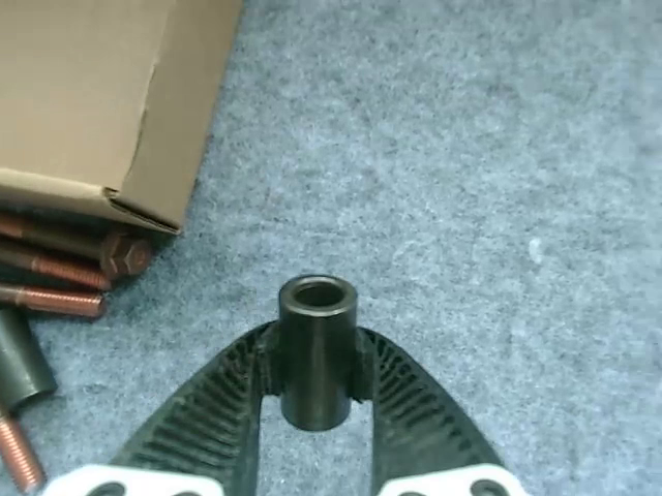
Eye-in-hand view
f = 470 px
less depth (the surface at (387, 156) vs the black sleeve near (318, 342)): the black sleeve near (318, 342)
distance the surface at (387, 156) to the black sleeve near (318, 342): 9.5 cm
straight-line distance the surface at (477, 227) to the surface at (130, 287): 13.3 cm
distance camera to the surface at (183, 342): 17.5 cm
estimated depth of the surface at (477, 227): 17.4 cm
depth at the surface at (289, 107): 18.4 cm
